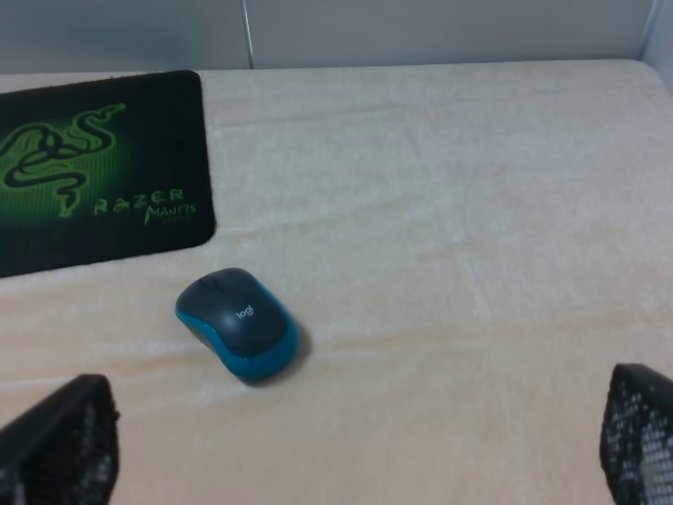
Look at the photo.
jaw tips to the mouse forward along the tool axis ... 10.3 inches
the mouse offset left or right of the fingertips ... left 2.8 inches
